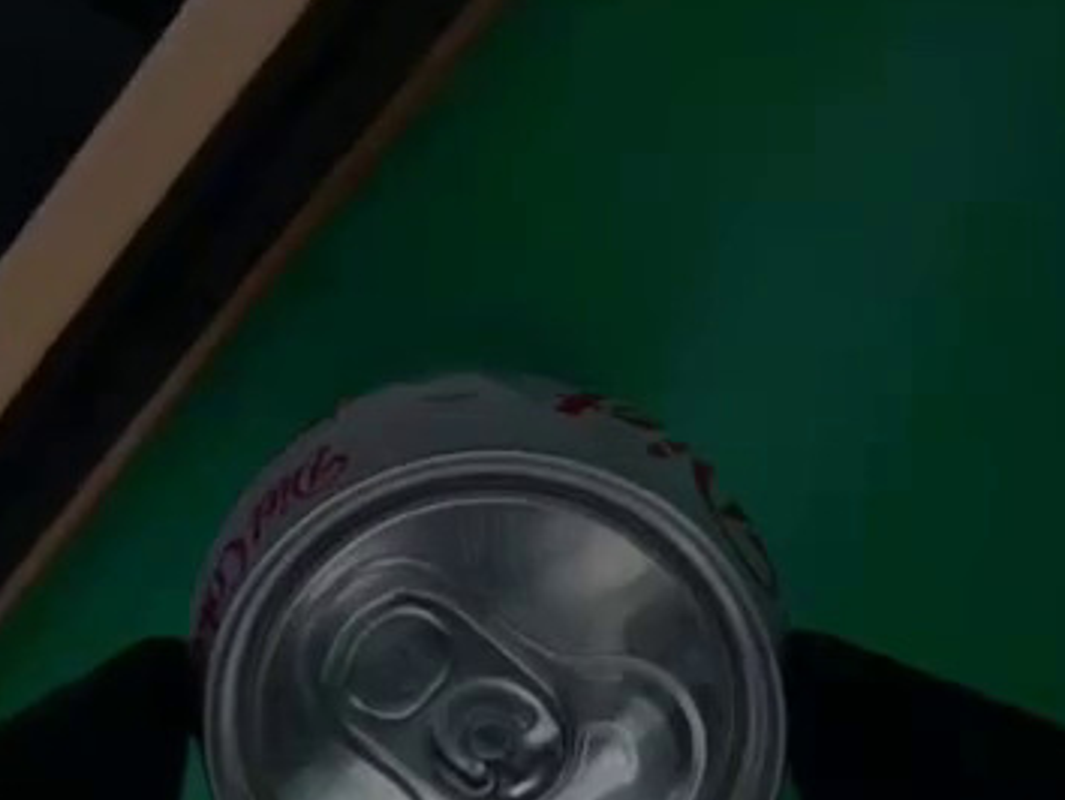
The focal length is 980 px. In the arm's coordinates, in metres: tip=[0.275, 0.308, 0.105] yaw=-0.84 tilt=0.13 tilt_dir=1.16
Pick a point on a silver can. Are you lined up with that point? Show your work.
Silver can: pixel (485, 603)
Where the gripper would land: (479, 682)
Gap right in the picture ≈ 0.000 m
Gap up in the picture ≈ 0.012 m
Picture right, in the arm's axes = (cos(yaw), sin(yaw)) = (cos(-0.84), sin(-0.84)) = (0.667, -0.745)
Picture up, in the arm's axes = (-sin(yaw), cos(yaw)) = (0.745, 0.667)
Move = gap right * picture right + gap up * picture up = 0.000 * (0.667, -0.745) + 0.012 * (0.745, 0.667) = (0.009, 0.008) m
Target = tip + move = (0.275, 0.308) + (0.009, 0.008) = (0.284, 0.316) m
Length of the move = sqrt(0.009^2 + 0.008^2) = 0.012 m
Lined up (within 0.02 m)? 0.012 < 0.02, so yes
